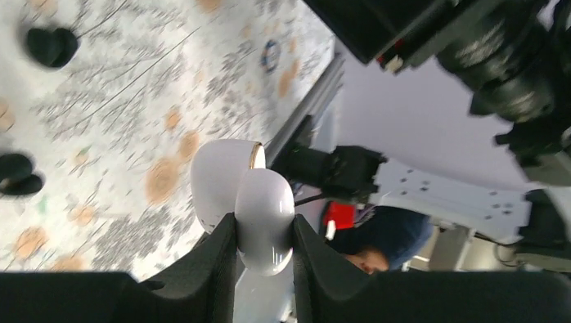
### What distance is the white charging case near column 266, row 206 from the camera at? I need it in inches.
5.0 inches.

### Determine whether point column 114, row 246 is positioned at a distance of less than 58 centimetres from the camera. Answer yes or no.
Yes.

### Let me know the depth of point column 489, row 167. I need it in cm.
81.4 centimetres.

